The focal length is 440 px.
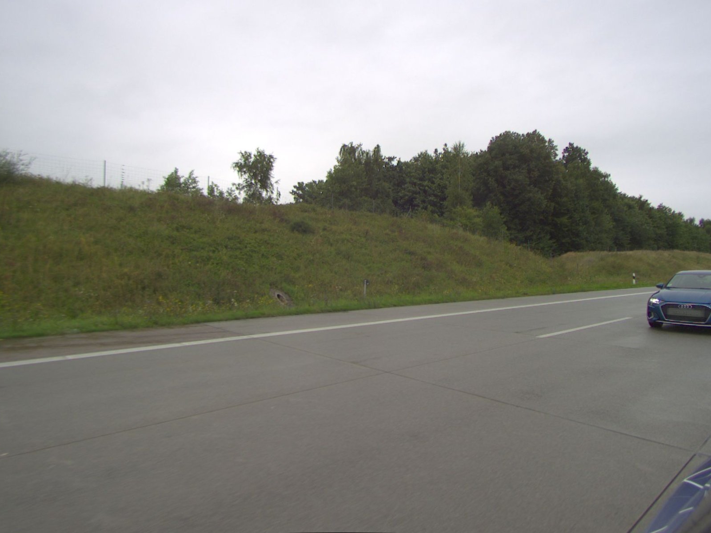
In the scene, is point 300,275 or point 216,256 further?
point 300,275

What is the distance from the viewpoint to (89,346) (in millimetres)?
7724

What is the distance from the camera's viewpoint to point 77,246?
1549 centimetres

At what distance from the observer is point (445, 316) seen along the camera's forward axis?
42.5ft

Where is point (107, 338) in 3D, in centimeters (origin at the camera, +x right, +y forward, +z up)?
(-489, 858, -136)

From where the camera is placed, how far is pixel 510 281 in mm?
30116

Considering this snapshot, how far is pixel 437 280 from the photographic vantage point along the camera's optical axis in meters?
25.4

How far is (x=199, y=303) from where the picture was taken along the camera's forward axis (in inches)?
490

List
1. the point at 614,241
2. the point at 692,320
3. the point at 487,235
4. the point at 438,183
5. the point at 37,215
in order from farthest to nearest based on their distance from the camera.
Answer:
the point at 614,241
the point at 438,183
the point at 487,235
the point at 37,215
the point at 692,320

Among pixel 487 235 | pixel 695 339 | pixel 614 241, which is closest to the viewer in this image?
pixel 695 339

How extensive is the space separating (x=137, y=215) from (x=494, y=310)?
615 inches

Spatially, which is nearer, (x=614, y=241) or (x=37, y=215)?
(x=37, y=215)

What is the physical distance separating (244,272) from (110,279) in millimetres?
5001

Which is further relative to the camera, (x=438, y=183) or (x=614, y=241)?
(x=614, y=241)

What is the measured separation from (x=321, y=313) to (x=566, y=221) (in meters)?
63.3

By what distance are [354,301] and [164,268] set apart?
7.10m

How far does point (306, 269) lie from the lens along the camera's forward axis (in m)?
20.4

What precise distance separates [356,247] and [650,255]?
2396 inches

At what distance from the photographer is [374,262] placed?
24870mm

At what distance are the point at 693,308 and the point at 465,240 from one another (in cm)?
2575

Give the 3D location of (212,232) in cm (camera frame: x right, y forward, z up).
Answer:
(-673, 2051, 156)

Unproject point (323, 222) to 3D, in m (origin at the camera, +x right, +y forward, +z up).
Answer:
(-2.05, 27.98, 2.70)

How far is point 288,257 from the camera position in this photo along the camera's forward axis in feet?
68.2
